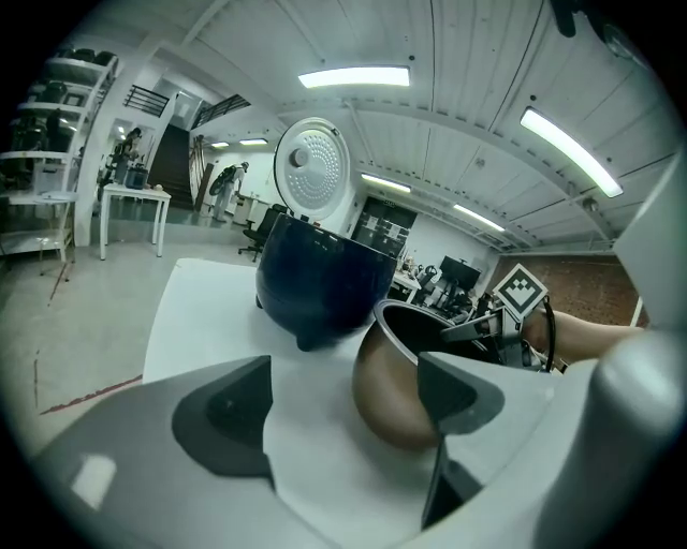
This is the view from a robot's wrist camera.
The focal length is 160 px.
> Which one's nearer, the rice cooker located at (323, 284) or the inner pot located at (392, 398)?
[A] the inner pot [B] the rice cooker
A
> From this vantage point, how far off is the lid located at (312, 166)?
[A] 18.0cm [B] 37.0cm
B
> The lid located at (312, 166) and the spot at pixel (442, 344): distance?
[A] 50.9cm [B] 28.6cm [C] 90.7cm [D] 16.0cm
A
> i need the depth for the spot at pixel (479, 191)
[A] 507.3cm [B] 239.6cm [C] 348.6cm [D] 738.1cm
B
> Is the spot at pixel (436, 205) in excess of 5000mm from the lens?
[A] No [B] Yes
A
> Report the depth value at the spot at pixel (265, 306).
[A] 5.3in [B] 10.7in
B
